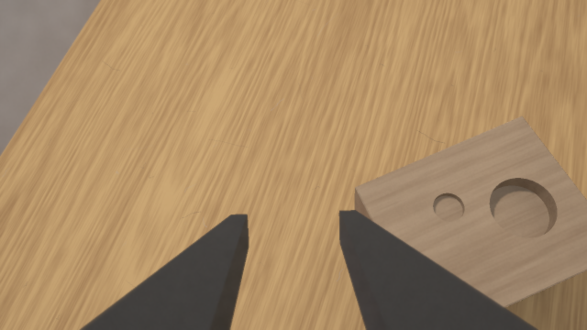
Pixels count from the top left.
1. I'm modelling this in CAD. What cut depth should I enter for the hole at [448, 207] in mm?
around 3 millimetres
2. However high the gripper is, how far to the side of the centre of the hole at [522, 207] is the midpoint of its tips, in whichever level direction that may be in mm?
around 91 millimetres
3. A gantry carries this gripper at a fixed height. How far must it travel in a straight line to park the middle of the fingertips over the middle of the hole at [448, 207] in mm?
around 63 millimetres
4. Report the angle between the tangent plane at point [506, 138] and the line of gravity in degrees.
around 90°
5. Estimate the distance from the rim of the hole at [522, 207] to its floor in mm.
around 8 millimetres
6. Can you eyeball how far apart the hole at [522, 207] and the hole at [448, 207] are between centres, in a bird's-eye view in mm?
around 29 millimetres
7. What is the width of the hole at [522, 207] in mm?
around 26 millimetres
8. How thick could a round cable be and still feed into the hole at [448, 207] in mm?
around 13 millimetres
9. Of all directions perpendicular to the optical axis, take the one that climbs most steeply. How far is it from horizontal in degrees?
around 26°
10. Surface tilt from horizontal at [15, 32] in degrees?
around 90°
